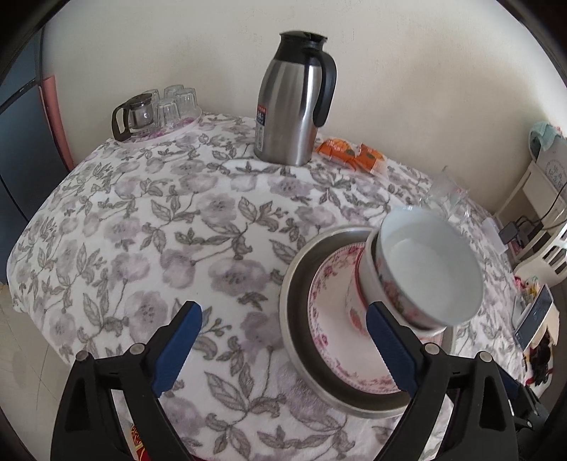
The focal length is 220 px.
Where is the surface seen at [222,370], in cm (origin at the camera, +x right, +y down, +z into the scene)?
(-6.6, 13.9, 20.5)

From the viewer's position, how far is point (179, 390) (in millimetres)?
181

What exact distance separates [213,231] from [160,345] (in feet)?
0.826

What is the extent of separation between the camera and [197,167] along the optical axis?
1.290 ft

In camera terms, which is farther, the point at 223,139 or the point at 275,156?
the point at 223,139

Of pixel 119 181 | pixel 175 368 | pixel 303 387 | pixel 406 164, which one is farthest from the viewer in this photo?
pixel 406 164

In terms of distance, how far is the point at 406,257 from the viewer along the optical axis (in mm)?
170

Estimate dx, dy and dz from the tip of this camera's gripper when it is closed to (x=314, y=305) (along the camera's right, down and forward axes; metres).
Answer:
(0.033, 0.028, 0.086)

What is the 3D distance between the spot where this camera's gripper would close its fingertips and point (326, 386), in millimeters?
102

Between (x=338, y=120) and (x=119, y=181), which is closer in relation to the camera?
(x=119, y=181)

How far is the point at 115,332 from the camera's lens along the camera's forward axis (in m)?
0.200

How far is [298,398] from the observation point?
0.196m

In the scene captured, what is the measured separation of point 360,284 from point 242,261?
0.163 meters

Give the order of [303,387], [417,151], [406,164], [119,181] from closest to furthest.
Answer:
[303,387]
[119,181]
[417,151]
[406,164]

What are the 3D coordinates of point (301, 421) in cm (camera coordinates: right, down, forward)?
(2.1, 19.4, 17.9)

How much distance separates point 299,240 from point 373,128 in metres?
0.435

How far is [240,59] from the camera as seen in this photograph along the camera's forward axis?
0.431 meters

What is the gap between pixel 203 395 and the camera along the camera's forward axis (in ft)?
0.602

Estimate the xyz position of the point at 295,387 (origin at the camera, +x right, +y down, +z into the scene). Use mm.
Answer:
(14, 159, 203)

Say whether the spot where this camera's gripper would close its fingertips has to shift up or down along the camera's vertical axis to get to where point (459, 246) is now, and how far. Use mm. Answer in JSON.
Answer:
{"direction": "up", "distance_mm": 33}

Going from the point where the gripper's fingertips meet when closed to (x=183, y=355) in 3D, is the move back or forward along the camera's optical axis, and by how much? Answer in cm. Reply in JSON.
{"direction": "back", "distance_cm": 4.7}

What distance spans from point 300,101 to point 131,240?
35.9cm

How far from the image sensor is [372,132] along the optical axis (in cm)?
52.1

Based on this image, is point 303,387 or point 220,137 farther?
point 220,137

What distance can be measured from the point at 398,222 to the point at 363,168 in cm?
33.1

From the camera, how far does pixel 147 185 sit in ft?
1.118

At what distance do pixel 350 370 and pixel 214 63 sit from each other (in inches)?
29.41
